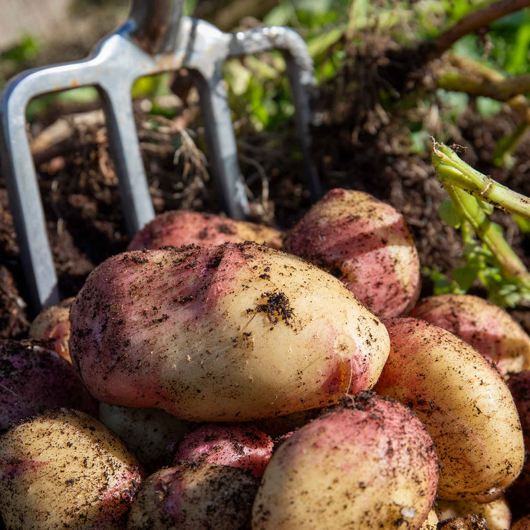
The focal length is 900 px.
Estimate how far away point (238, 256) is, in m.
0.384
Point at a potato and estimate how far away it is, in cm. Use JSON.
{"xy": [223, 332], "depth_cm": 36.2}
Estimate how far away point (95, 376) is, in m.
0.377
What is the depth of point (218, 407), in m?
0.367
